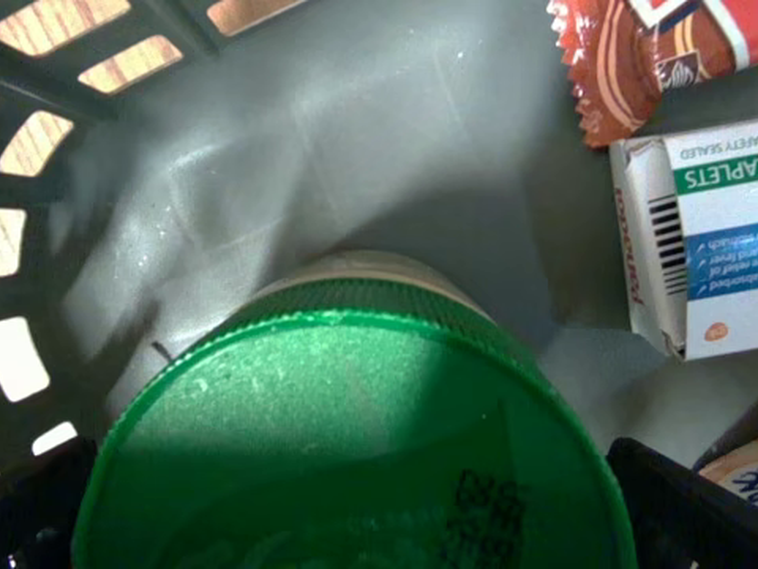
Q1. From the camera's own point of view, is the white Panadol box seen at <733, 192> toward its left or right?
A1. Right.

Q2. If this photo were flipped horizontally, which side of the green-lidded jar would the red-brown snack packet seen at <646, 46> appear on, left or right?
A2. Left.

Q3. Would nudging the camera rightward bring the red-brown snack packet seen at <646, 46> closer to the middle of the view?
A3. Yes.

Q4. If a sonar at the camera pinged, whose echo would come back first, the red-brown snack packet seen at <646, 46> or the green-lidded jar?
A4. The green-lidded jar.

